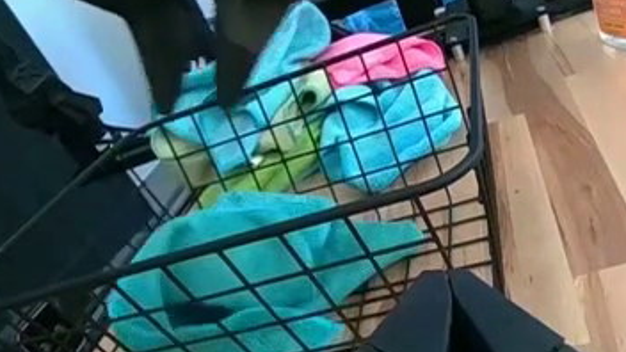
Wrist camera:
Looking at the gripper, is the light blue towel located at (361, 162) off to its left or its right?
Left.
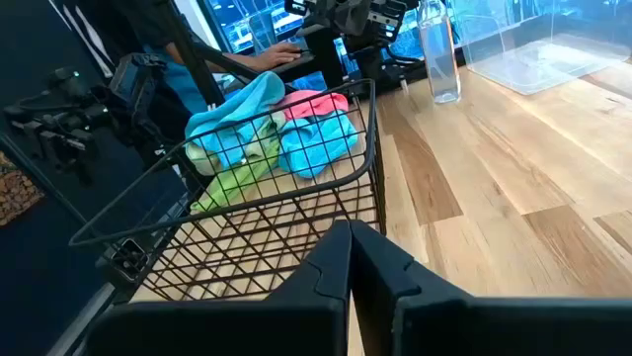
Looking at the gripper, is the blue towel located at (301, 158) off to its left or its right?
Left.
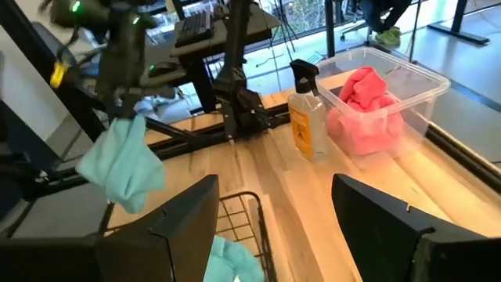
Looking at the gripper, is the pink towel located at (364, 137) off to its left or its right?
Right.
